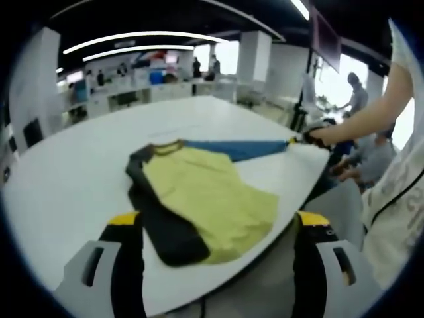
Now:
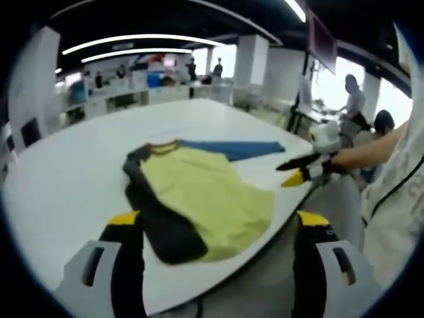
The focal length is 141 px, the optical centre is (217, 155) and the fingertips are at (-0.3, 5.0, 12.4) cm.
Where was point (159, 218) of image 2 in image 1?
[161, 220]
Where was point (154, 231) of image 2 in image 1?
[156, 233]
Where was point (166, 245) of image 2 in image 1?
[168, 248]
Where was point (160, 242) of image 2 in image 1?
[163, 245]
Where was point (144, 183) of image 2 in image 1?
[147, 185]
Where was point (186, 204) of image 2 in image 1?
[188, 206]
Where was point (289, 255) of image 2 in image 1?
[290, 255]
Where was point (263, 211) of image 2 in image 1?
[265, 214]
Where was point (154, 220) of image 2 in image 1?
[157, 222]
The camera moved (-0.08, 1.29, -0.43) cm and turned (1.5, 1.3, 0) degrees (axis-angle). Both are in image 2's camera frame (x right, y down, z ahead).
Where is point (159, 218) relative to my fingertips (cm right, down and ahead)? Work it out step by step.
Match in image 1: (161, 220)
Lens distortion: too large to triangulate
Depth by eye ~ 24.6 cm
Right of the camera ~ -11.6 cm
Down from the camera ~ 12.7 cm
Offset = (right, down, depth) - fingertips = (-11.6, 12.7, 24.6) - (-0.3, 5.0, 12.4) = (-11.3, 7.7, 12.2) cm
Between the fingers? no
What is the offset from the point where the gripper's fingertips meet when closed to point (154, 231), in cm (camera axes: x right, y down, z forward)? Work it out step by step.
Match in image 1: (156, 233)
Lens distortion: too large to triangulate
Depth by eye ~ 21.7 cm
Right of the camera ~ -11.9 cm
Down from the camera ~ 14.4 cm
Offset = (right, down, depth) - fingertips = (-11.9, 14.4, 21.7) - (-0.3, 5.0, 12.4) = (-11.6, 9.4, 9.3) cm
Between the fingers? no
